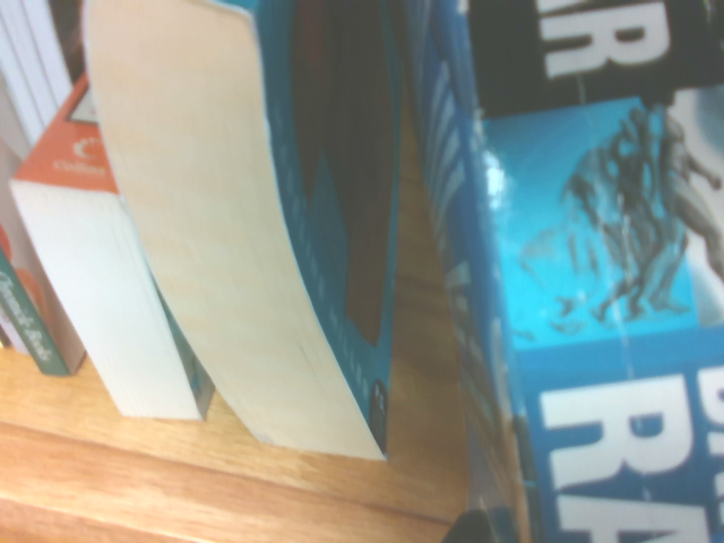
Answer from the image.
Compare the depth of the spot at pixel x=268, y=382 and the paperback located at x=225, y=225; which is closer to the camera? The paperback located at x=225, y=225.
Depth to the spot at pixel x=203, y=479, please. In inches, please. 7.1in.
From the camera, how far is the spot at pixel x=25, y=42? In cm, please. 15.1cm.
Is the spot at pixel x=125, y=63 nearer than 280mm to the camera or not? Yes.
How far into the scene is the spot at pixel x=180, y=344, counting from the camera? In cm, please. 16.8cm.
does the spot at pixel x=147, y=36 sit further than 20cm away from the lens No.
